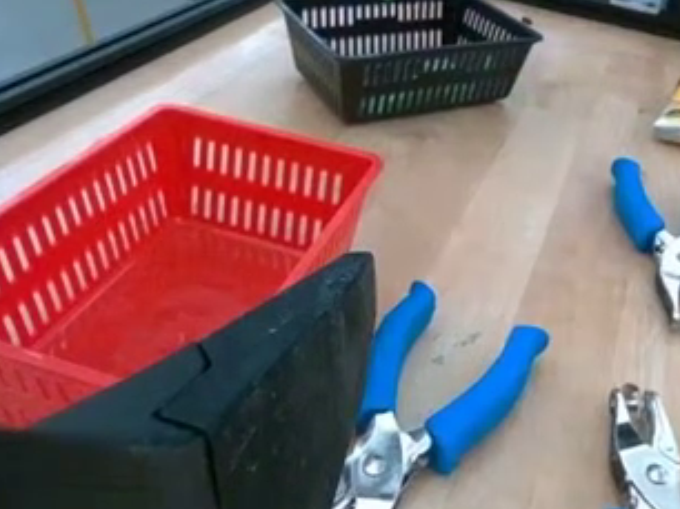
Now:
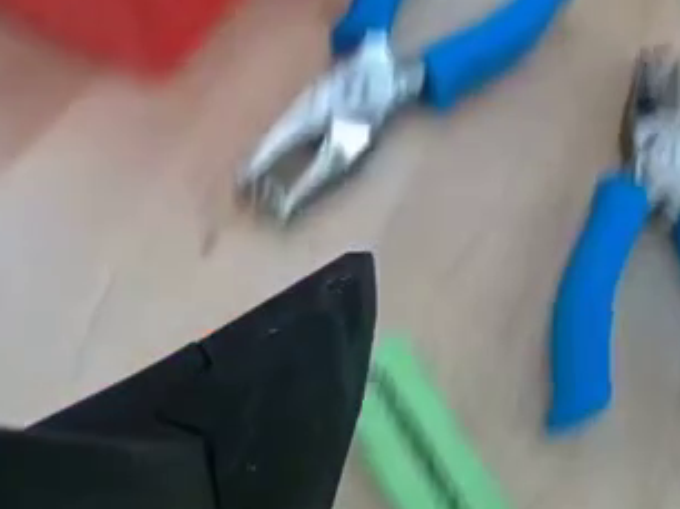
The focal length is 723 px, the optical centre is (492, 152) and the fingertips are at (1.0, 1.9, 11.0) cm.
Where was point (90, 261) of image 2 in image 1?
out of view
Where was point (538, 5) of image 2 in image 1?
[518, 360]
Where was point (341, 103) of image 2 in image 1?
[361, 483]
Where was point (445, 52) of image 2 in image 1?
[445, 418]
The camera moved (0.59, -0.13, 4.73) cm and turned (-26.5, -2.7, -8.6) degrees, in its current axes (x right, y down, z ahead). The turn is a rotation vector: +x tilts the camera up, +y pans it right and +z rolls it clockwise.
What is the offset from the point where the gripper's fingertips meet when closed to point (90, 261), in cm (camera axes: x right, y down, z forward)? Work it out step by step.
Match in image 1: out of view, so can't triangulate
Depth ≈ 19.3 cm
Right of the camera ≈ -10.9 cm
Down from the camera ≈ 2.9 cm
Offset = (right, down, depth) - fingertips = (-10.9, 2.9, 19.3) - (1.0, 1.9, 11.0) = (-11.9, 1.0, 8.3) cm
Would the fingertips close on that exact spot? no
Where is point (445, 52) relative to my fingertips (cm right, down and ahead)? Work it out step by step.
Match in image 1: (445, 418)
Lens distortion: small
Without the rotation = (445, 418) rotated by (26.5, 2.7, 8.6) degrees = (469, 66)
Shift in x = 469 - 445 = 24 px
Pixels from centre = 469 - 492 = -23 px
Depth = (focal length * move right - pixels from centre * move ahead) / shift = (723 * 0.59 - (-23) * 4.73) / 24 = (426.57 - (-108.79)) / 24 = 535.36 / 24 = 22.3 cm
Right of the camera = (x - centre x) * depth / focal length = (445 - 492) * 22.3 / 723 = -1.4 cm
Down from the camera = (y - centre y) * depth / focal length = (52 - 152) * 22.3 / 723 = -3.1 cm
Offset = (right, down, depth) - fingertips = (-1.4, -3.1, 22.3) - (1.0, 1.9, 11.0) = (-2.4, -5.0, 11.3) cm
Would the fingertips close on that exact spot? no
